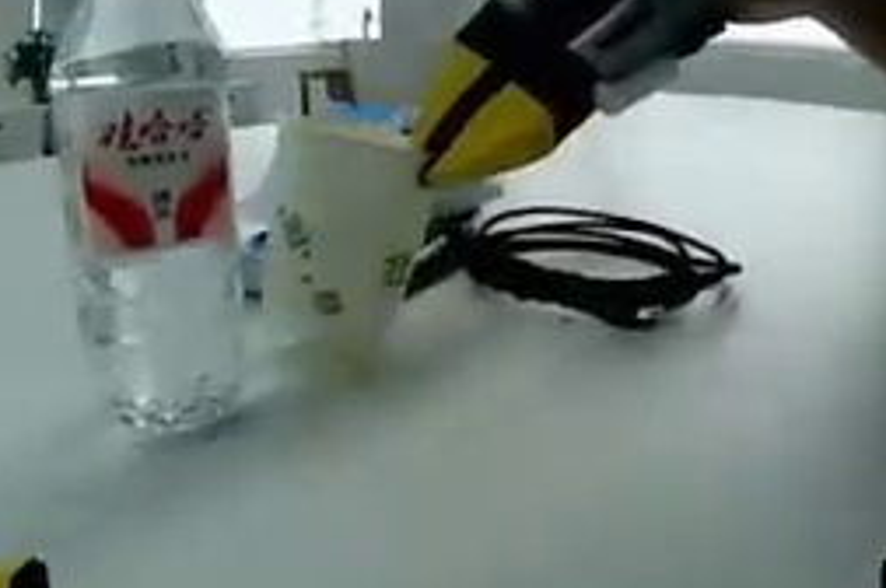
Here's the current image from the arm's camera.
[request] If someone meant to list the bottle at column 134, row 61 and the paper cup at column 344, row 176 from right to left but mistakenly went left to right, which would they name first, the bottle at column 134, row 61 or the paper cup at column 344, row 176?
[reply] the bottle
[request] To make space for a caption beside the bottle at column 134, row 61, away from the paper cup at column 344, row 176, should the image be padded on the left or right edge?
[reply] left
